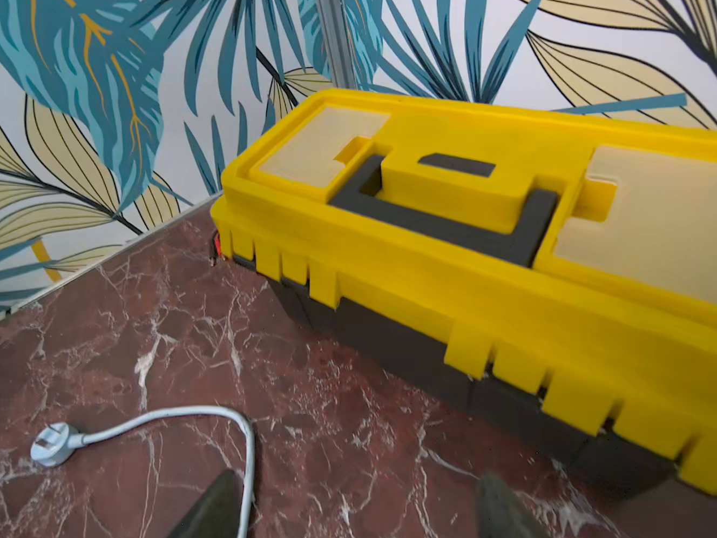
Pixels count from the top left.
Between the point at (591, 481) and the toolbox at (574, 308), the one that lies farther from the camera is the point at (591, 481).
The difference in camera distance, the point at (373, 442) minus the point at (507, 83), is -12 cm.
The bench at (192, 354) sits 41 cm from the camera.
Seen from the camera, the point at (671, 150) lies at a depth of 21 cm.
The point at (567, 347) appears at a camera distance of 17 cm.
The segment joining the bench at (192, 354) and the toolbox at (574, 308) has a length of 38 cm.
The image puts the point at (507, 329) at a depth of 18 cm.
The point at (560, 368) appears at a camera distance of 17 cm.
